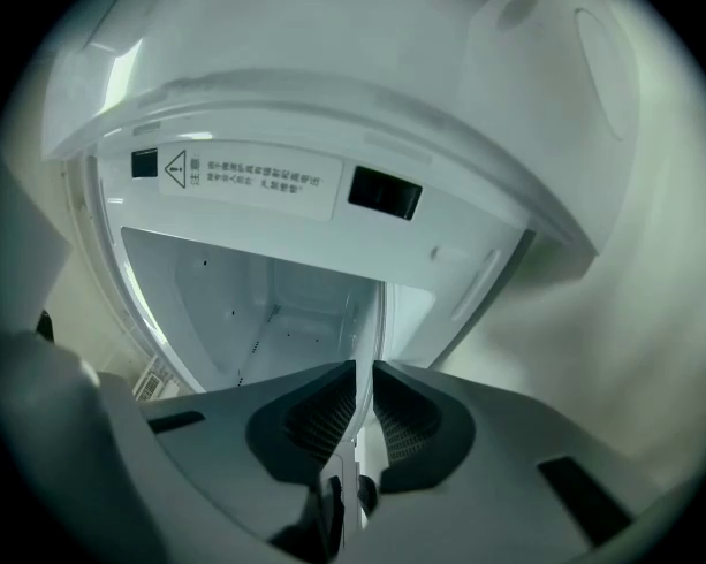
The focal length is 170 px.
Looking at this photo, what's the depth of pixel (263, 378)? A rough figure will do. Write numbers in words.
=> twenty-seven centimetres
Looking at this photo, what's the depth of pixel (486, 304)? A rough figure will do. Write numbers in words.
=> nine centimetres
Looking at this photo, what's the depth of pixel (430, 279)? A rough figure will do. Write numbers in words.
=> seven centimetres
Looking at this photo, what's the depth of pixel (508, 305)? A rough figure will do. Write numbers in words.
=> eight centimetres
